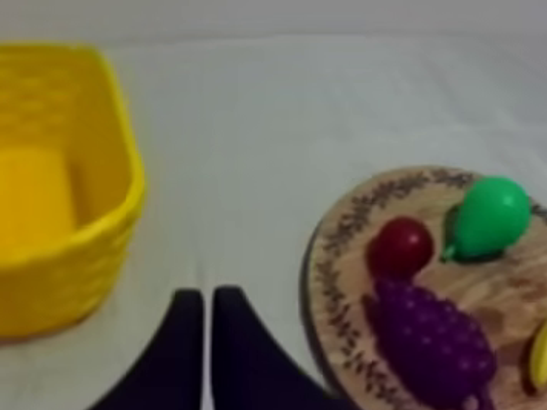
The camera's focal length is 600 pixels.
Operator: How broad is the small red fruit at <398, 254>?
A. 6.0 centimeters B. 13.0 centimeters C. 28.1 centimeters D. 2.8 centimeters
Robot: A
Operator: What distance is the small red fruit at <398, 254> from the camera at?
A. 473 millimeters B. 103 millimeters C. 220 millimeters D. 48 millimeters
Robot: A
